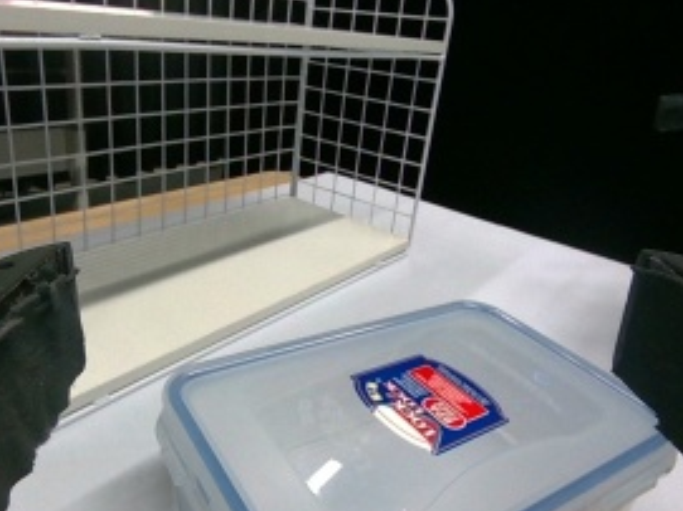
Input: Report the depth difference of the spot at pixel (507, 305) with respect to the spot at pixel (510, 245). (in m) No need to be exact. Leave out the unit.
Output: -0.14
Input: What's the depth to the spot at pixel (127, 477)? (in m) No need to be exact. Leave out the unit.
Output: 0.25
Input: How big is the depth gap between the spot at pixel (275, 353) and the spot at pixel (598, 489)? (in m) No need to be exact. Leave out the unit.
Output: 0.04
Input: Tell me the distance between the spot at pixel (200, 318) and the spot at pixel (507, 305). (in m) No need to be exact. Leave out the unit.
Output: 0.26
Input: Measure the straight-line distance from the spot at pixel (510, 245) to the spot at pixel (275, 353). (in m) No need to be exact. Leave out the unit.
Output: 0.43
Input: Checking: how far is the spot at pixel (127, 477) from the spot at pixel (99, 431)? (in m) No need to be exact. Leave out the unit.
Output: 0.04
